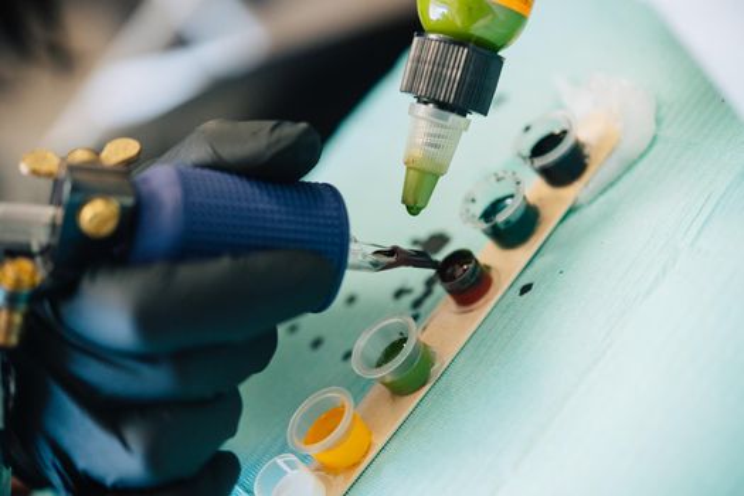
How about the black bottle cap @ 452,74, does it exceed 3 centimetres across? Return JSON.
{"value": false}
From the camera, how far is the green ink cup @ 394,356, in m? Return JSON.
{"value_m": 0.246}
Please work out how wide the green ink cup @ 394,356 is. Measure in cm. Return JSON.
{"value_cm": 1.7}
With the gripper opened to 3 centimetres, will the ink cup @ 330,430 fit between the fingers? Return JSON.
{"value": true}
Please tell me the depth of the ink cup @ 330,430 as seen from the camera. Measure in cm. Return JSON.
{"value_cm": 24.3}
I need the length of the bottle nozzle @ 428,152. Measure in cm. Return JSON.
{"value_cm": 2.4}
